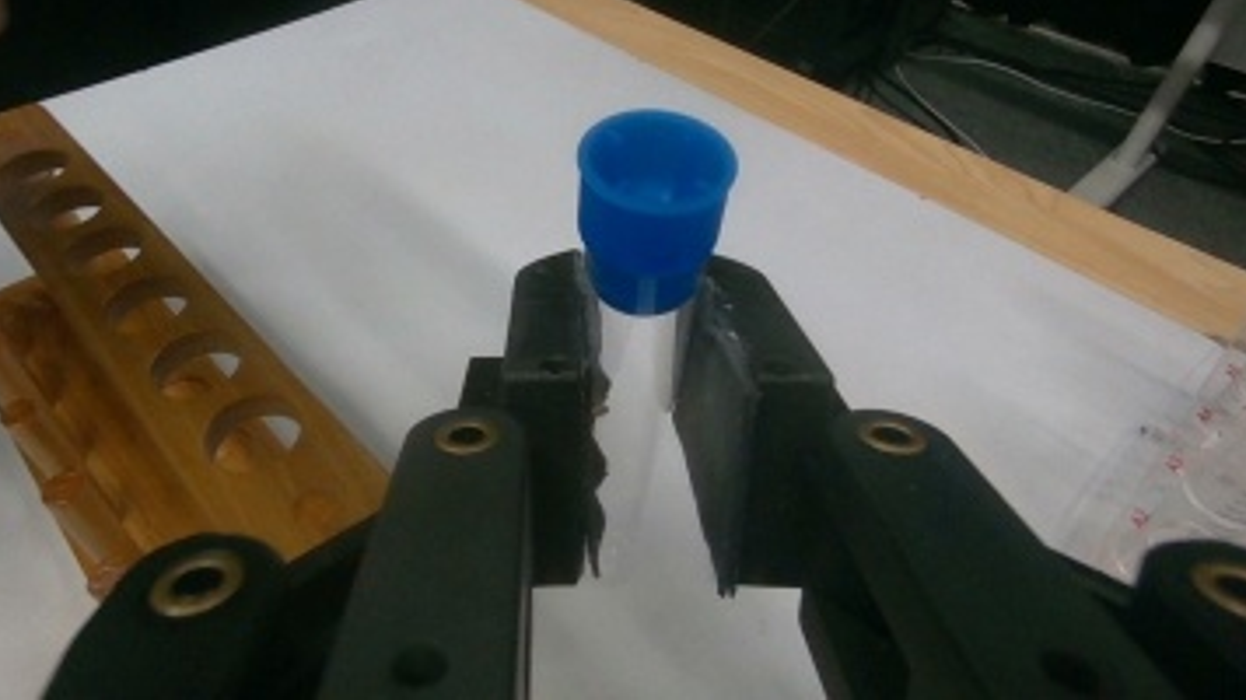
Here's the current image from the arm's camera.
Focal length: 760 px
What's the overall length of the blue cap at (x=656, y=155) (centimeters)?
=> Approx. 1.9 centimeters.
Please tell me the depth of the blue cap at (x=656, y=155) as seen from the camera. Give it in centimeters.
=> Approx. 6.8 centimeters.
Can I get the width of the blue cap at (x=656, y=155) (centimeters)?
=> Approx. 1.2 centimeters.
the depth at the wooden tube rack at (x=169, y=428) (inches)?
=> Approx. 7.2 inches.
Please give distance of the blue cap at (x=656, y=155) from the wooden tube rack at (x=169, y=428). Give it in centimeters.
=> Approx. 16.1 centimeters.
